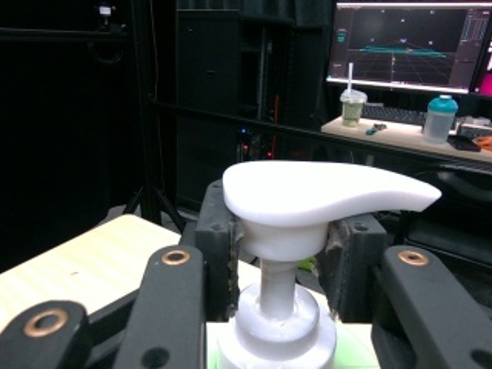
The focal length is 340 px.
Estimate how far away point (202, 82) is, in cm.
172.5
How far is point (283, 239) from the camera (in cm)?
8.5
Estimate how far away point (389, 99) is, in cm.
159.9
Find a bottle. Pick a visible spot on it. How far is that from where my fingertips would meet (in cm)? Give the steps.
Where the fingertips would meet: at (273, 203), depth ≈ 11.2 cm
Bottle: at (443, 105), depth ≈ 108.7 cm
Ahead = object depth - fingertip depth = 108.7 - 11.2 = 97.5 cm
Right of the fingertips ≈ 63.4 cm
Down from the fingertips ≈ -26.5 cm
Total distance = sqrt(ahead^2 + right^2 + down^2) = sqrt(97.5^2 + 63.4^2 + (-26.5)^2) = 119.3 cm
